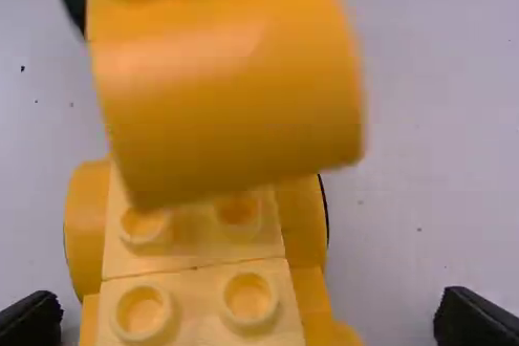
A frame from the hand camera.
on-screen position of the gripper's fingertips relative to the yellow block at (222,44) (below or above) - Below
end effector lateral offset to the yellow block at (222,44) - Left by 0.004 metres
